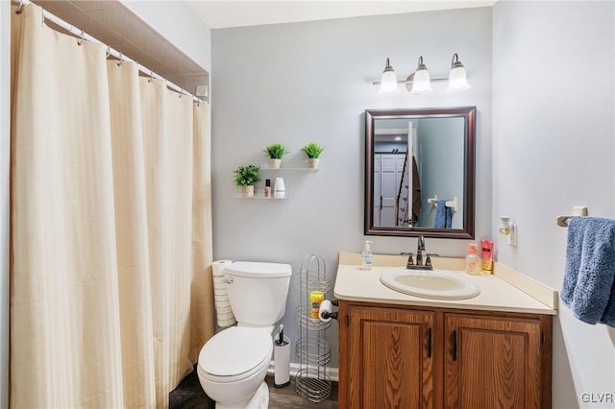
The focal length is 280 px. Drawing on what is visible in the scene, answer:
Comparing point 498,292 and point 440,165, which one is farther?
point 440,165

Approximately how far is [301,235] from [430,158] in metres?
1.01

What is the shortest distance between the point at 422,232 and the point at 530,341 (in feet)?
2.52

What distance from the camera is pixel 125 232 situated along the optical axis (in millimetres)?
1354

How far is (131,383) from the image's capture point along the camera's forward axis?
4.49 ft

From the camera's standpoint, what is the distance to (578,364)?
107 cm

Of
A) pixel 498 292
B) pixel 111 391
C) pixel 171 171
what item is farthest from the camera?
pixel 171 171

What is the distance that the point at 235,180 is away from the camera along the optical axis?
77.8 inches

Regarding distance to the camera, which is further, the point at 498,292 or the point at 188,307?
the point at 188,307

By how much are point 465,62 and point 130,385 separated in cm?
265

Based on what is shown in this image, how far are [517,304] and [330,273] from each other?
1051mm

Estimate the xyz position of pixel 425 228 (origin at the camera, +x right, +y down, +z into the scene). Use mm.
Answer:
(781, 156, 1835)

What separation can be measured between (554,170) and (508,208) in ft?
1.38

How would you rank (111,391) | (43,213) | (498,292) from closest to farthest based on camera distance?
(43,213)
(111,391)
(498,292)

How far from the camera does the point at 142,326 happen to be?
1358 millimetres

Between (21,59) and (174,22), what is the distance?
91cm

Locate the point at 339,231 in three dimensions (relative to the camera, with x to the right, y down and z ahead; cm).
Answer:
(22, 19, 193)

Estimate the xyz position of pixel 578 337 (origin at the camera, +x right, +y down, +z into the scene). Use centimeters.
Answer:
(105, 52, 107)

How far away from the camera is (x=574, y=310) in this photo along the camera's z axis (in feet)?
2.89

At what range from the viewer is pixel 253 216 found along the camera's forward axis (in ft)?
6.68

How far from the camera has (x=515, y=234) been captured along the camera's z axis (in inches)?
59.2

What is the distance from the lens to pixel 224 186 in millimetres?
2076

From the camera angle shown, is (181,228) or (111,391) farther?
(181,228)
